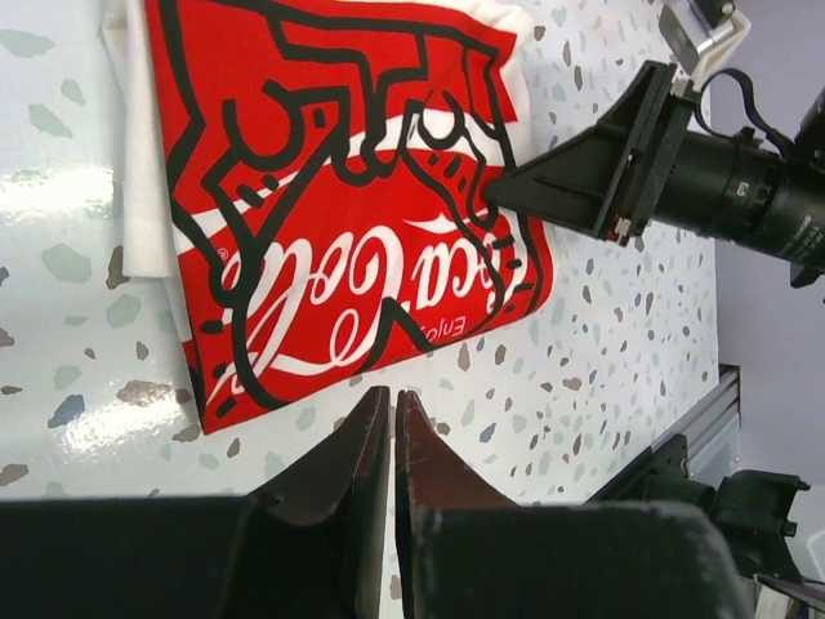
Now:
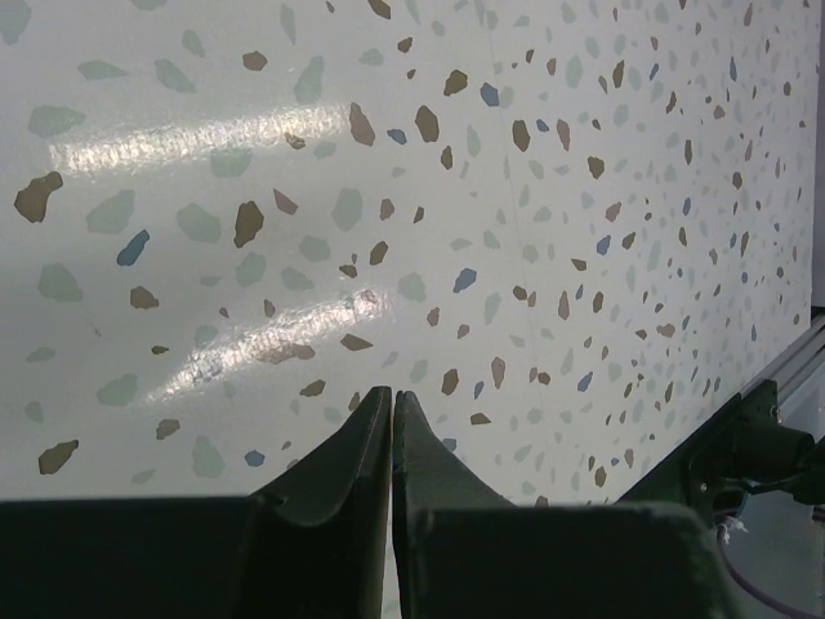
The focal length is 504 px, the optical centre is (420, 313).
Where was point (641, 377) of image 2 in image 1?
[547, 429]
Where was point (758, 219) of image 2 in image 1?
[662, 281]
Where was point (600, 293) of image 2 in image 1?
[502, 345]
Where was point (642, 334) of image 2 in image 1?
[547, 387]
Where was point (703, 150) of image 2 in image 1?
hidden
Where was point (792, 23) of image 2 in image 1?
hidden
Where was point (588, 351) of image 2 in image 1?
[490, 402]
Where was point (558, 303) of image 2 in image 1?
[458, 354]
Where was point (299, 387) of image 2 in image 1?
[171, 432]
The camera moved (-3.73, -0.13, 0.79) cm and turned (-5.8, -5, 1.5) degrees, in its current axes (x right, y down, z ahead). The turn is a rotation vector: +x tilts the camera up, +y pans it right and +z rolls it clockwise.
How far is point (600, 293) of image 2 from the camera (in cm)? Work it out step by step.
Match in image 1: (502, 345)
Lens distortion: small
Without the rotation = (502, 345) rotated by (5.8, 5, -1.5) degrees = (548, 291)
Parallax in x = 548 - 600 = -52 px
Pixels from centre = 548 - 420 = 128 px
Depth = (focal length * move right - pixels from centre * move ahead) / parallax = (504 * (-3.73) - 128 * 0.79) / (-52) = (-1879.92 - 101.12) / (-52) = -1981.04 / (-52) = 38.1 cm
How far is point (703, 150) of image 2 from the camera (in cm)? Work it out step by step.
Match in image 1: hidden, so can't triangulate
Depth ≈ 43.5 cm
